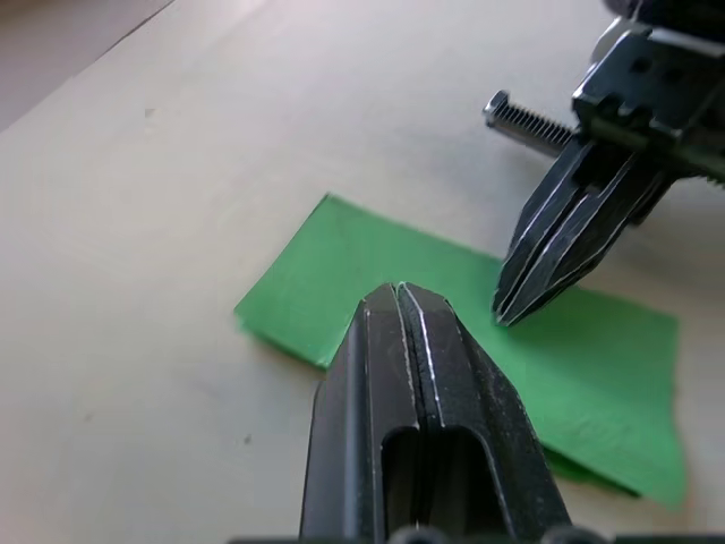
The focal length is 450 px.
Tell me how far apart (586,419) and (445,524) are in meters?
0.093

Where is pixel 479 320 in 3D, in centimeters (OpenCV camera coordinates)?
(4.1, 1.7, 15.6)

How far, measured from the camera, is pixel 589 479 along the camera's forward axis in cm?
12.6

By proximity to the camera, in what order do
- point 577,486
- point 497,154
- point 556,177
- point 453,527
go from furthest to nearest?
point 497,154 > point 556,177 > point 577,486 > point 453,527

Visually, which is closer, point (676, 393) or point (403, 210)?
point (676, 393)

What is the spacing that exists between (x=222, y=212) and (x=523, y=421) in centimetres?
16.7

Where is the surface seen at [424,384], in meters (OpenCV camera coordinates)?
(0.009, 0.016, 0.063)

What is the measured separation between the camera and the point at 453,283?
0.545ft

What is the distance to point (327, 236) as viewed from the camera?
18.5 cm

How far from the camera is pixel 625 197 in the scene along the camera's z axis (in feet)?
0.472

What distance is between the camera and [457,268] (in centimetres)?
17.0

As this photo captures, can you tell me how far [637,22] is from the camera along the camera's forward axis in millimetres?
152

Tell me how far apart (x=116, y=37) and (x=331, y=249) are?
0.769 feet

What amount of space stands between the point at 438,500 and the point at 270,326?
0.109 meters

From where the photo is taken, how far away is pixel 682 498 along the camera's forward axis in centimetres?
12.3

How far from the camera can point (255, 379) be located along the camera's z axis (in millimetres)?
151

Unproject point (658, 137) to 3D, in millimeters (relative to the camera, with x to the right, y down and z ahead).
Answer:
(91, -41, 135)

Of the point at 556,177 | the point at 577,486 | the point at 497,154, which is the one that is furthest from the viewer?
the point at 497,154

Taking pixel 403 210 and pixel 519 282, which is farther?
pixel 403 210

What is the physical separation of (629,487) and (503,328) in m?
0.058

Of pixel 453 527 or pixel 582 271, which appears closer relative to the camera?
pixel 453 527

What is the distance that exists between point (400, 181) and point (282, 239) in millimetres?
59

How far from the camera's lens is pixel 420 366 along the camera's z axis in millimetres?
66
